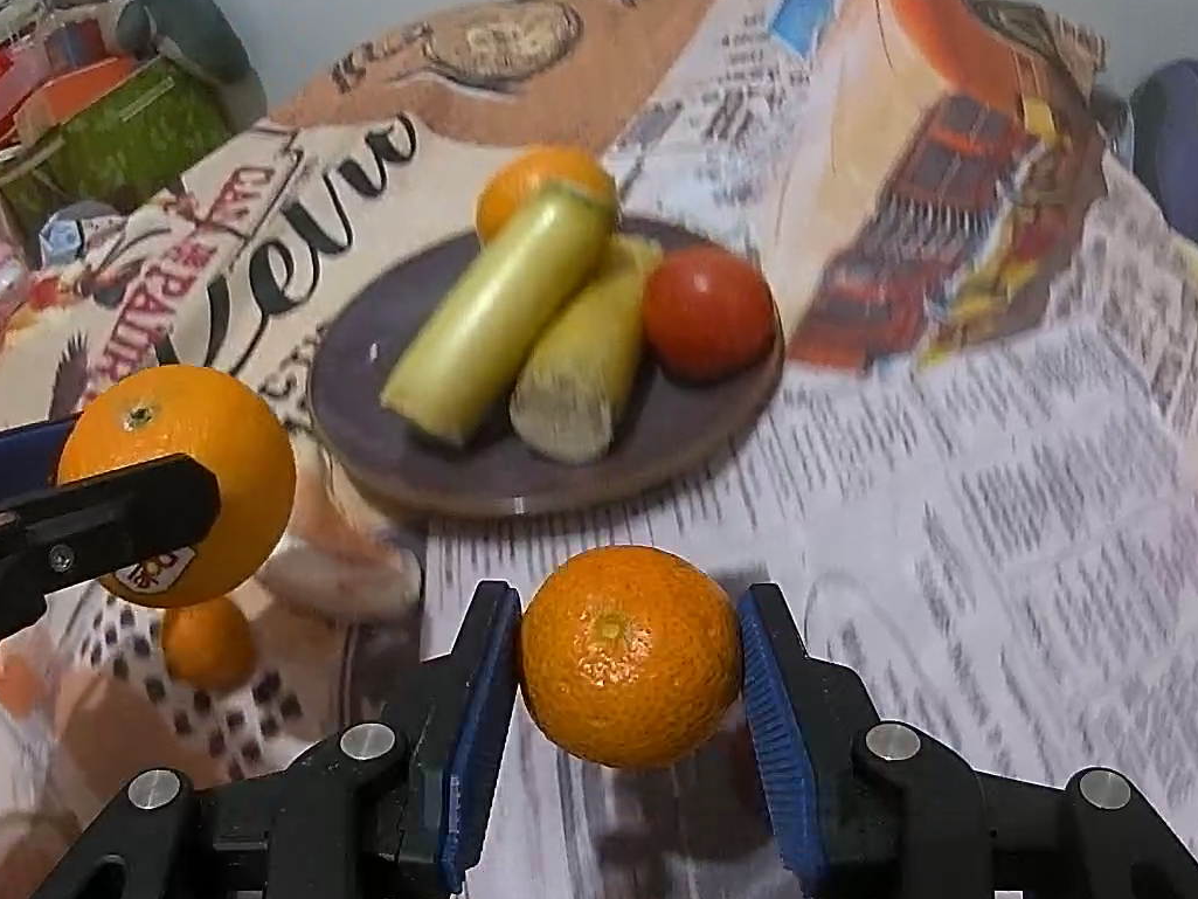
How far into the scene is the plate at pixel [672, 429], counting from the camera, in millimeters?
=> ~254 mm
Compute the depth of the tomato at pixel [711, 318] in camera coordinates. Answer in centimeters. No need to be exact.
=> ~26 cm
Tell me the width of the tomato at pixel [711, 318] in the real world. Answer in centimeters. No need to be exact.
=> ~5 cm
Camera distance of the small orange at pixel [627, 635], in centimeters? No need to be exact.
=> ~10 cm
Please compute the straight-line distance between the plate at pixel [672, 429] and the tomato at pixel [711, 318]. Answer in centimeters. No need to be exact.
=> ~4 cm
